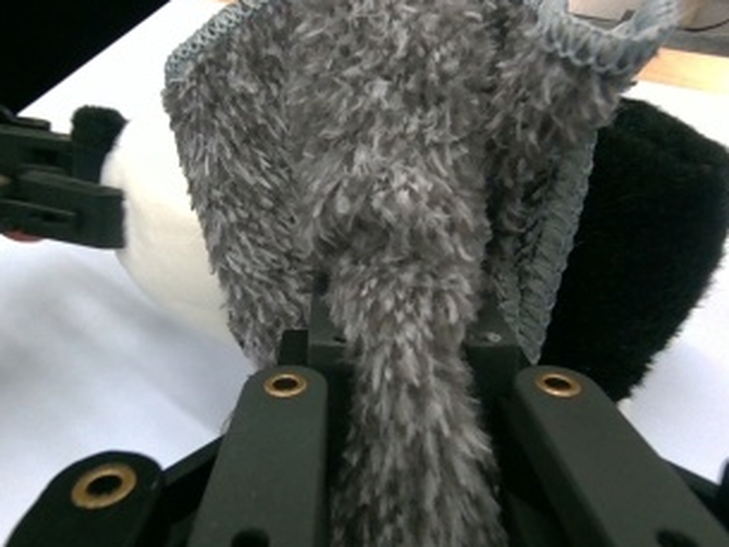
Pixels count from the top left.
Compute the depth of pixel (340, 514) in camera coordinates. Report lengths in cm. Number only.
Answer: 7.3
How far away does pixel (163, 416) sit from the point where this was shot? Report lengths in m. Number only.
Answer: 0.263
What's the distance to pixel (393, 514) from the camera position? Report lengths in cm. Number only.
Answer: 6.9
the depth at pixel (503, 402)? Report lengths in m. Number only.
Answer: 0.077
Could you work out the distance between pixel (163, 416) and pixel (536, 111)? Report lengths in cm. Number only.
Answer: 24.3
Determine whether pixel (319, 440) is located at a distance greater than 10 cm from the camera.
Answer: No.
